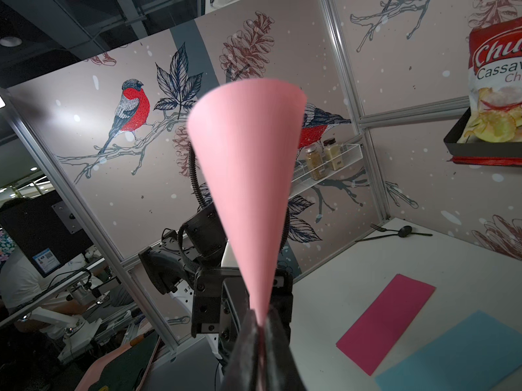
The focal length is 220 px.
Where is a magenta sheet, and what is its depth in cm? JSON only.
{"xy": [388, 318], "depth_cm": 59.5}
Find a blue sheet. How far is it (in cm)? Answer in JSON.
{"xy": [462, 355], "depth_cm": 46.4}
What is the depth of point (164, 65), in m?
0.705
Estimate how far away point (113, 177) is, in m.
0.715
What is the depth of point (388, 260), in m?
0.766
